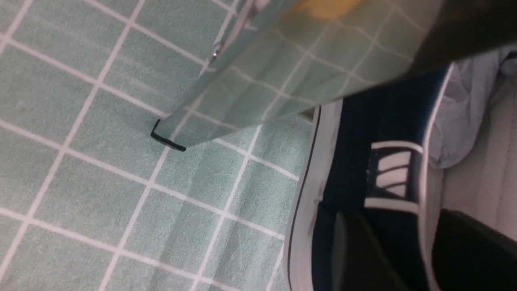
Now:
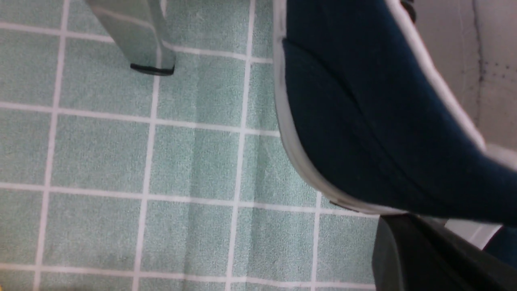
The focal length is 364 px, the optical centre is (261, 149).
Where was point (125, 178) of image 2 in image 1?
[107, 229]
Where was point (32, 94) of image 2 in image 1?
[48, 128]
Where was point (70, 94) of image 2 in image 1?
[83, 139]
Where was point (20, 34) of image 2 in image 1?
[56, 70]
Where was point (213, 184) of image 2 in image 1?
[184, 255]
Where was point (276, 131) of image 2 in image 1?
[252, 223]
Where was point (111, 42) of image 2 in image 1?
[138, 105]
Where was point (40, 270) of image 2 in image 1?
out of view
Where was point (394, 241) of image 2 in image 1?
on the gripper
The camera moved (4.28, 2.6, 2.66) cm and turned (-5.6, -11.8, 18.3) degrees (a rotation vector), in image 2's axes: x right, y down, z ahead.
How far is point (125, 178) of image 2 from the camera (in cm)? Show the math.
In image 1: (107, 229)
Lens distortion: small
With the camera's turn undone = (107, 229) rotated by (5.6, 11.8, -18.3) degrees = (215, 219)
Disparity in x = 215 - 125 = 90 px
Pixels from centre = 215 - 261 = -46 px
Depth = (focal length × move right - pixels from centre × move ahead) / disparity = (364 × 4.28 - (-46) × 2.66) / 90 = (1557.92 - (-122.36)) / 90 = 1680.28 / 90 = 18.7 cm
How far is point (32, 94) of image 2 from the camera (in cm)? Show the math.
In image 1: (48, 128)
Lens distortion: small
With the camera's turn undone = (48, 128) rotated by (5.6, 11.8, -18.3) degrees = (136, 147)
Disparity in x = 136 - 32 = 104 px
Pixels from centre = 136 - 261 = -125 px
Depth = (focal length × move right - pixels from centre × move ahead) / disparity = (364 × 4.28 - (-125) × 2.66) / 104 = (1557.92 - (-332.5)) / 104 = 1890.42 / 104 = 18.2 cm
